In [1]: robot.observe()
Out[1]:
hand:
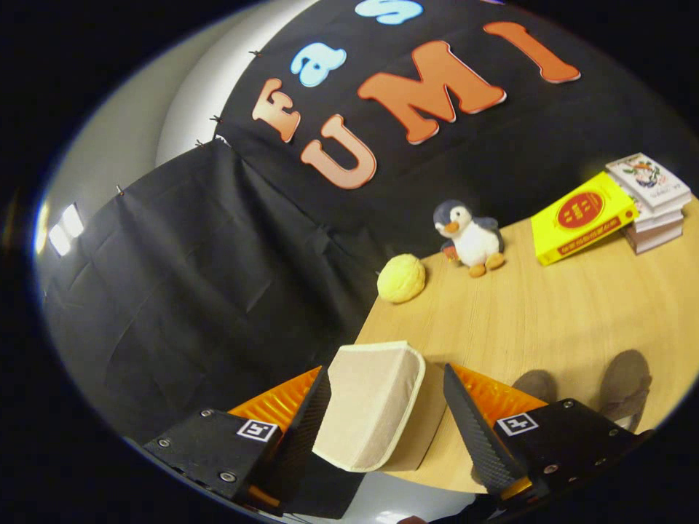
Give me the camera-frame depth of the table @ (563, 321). about 28.2cm
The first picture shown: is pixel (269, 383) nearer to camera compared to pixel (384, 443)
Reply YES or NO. NO
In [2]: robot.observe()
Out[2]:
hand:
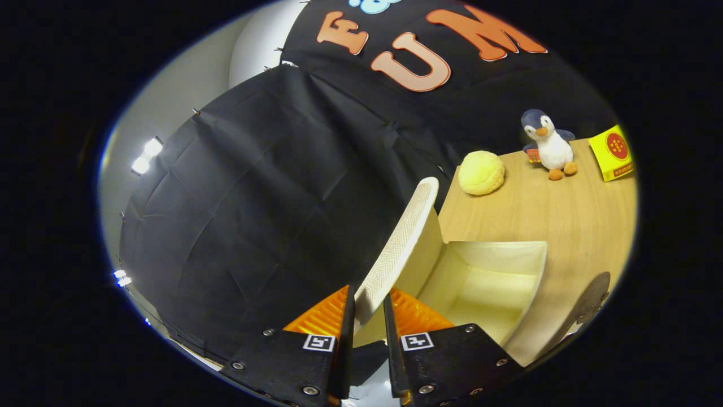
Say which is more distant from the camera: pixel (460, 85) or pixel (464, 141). pixel (464, 141)
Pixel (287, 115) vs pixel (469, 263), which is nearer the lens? pixel (469, 263)
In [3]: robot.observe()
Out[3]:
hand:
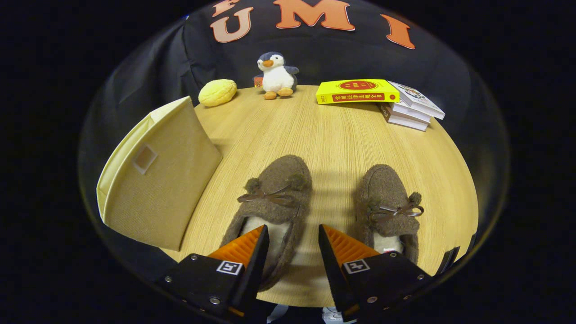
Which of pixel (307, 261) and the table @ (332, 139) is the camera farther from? the table @ (332, 139)
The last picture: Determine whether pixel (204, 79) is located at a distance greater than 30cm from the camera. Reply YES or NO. YES
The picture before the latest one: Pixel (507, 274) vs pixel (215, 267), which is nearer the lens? pixel (507, 274)
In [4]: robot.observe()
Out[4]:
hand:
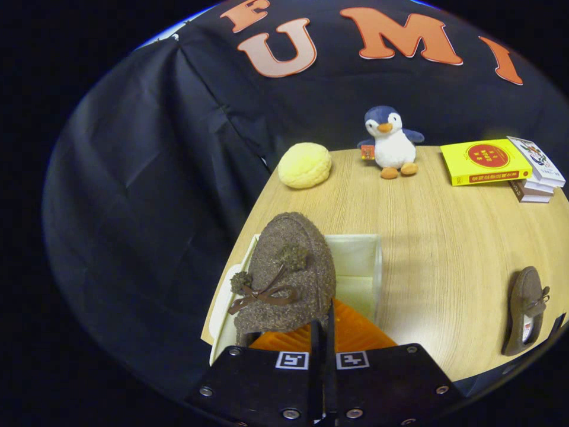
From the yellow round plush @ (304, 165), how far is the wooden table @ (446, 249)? about 42.5cm
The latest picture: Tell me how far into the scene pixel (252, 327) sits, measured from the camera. about 10.0cm
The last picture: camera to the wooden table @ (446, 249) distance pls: about 28.2cm
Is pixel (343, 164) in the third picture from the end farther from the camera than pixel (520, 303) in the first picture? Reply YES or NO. YES
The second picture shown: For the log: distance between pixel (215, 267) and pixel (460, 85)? about 130.4cm
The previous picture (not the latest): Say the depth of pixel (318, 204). about 23.1cm
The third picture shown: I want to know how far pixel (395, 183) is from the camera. about 16.4cm
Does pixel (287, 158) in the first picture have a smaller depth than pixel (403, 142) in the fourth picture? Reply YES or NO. NO
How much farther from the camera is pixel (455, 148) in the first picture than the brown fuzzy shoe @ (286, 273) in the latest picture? 46.4cm
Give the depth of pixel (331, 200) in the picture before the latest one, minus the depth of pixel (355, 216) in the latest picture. -20.6cm
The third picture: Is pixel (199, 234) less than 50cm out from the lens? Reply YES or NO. YES
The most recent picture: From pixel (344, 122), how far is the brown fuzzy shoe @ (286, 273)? about 74.7cm
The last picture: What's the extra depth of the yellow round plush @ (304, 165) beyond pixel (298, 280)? about 39.8cm
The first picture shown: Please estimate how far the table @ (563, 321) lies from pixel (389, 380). about 33.0cm
